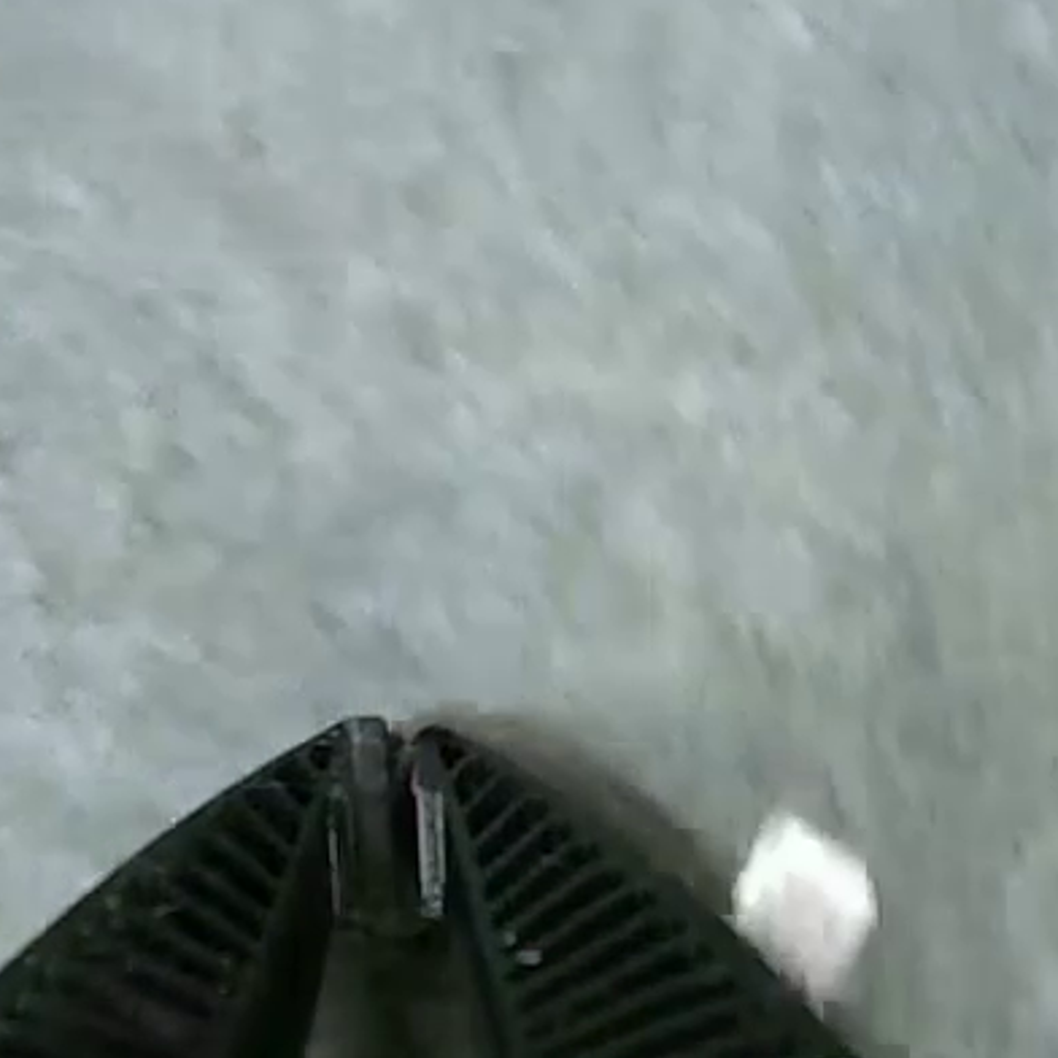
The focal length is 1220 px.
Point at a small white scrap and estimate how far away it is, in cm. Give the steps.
Location: (802, 910)
Edges: (734, 879), (864, 939)
Apparent span = √((864 - 734)² + (939 - 879)²) = 143 px
Physical span ≈ 1.8 cm
Distance from the camera = focal length × physical span / apparent span = 1220 × 1.8 / 143 = 15.4 cm
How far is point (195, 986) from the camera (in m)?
0.089
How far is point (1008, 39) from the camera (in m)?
0.162
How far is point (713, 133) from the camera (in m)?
0.156
